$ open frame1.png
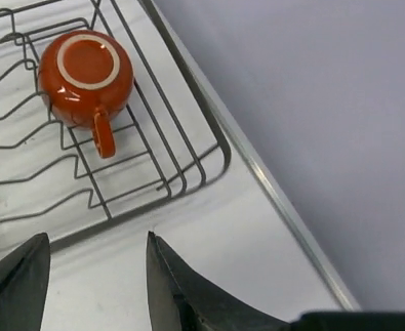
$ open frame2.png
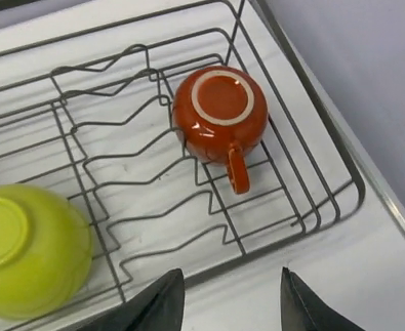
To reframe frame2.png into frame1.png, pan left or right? right
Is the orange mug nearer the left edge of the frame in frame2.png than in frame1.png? no
